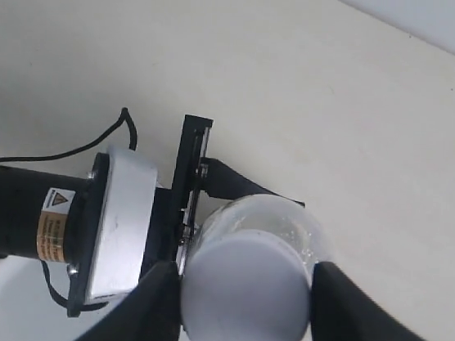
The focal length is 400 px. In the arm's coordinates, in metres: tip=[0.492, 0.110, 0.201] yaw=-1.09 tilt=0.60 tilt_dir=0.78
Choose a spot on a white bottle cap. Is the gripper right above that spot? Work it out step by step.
White bottle cap: pixel (245, 297)
Where the gripper would land: (289, 278)
Gap right in the image ≈ 0.003 m
Gap up in the image ≈ 0.001 m
Image right, in the arm's axes = (cos(yaw), sin(yaw)) = (cos(-1.09), sin(-1.09)) = (0.462, -0.887)
Image up, in the arm's axes = (-sin(yaw), cos(yaw)) = (0.887, 0.462)
Move = gap right × image right + gap up × image up = 0.003 × (0.462, -0.887) + 0.001 × (0.887, 0.462) = (0.002, -0.002) m
Goal = tip + move = (0.492, 0.110) + (0.002, -0.002) = (0.494, 0.108) m
Distance to move = √(0.002² + (-0.002)²) = 0.003 m
Lined up (within 0.02 m)? 0.003 < 0.02, so yes
